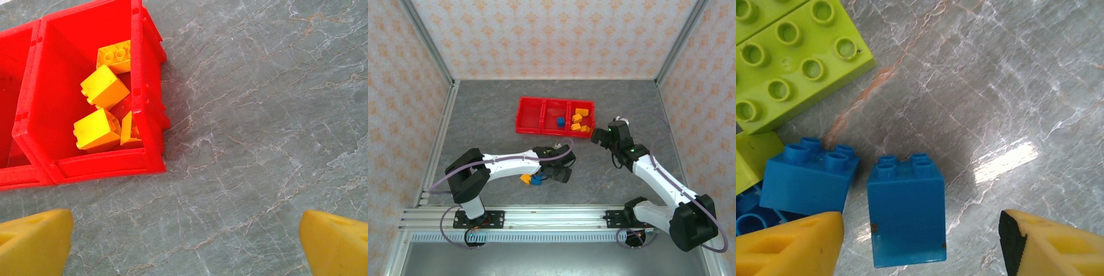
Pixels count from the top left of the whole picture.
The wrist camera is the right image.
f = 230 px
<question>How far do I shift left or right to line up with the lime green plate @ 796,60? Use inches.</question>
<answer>left by 2.0</answer>
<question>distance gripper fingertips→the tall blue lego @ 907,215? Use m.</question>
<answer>0.006</answer>
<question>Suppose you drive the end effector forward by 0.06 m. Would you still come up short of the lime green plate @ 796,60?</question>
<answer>No.</answer>
